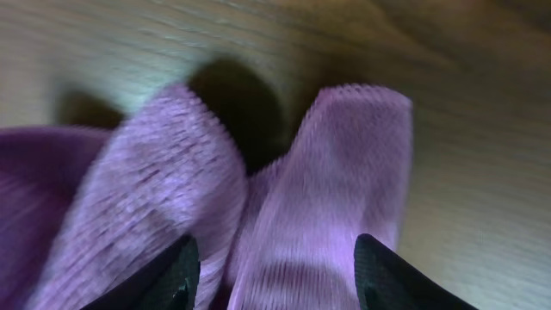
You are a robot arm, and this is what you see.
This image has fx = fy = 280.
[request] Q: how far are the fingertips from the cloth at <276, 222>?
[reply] 2.3cm.
